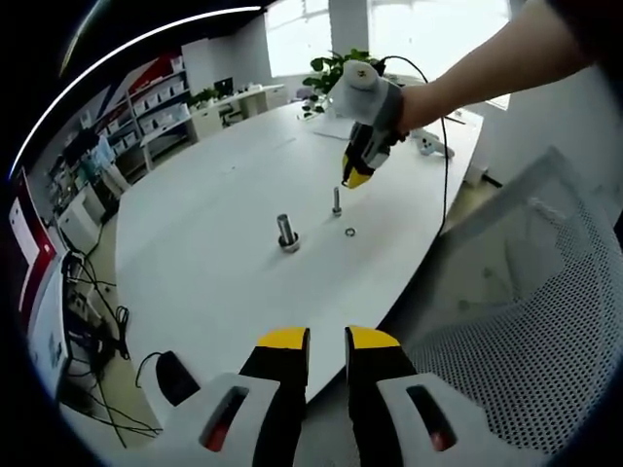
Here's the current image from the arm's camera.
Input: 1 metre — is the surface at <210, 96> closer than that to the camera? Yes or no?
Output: No.
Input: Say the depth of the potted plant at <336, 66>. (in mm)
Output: Its depth is about 767 millimetres.
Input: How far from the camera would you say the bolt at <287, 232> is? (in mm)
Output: 323 millimetres, roughly.
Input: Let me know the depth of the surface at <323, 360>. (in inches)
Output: I'd estimate 9.0 inches.
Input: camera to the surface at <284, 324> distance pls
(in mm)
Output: 265 millimetres or so.
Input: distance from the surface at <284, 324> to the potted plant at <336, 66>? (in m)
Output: It comes to 1.096 metres.
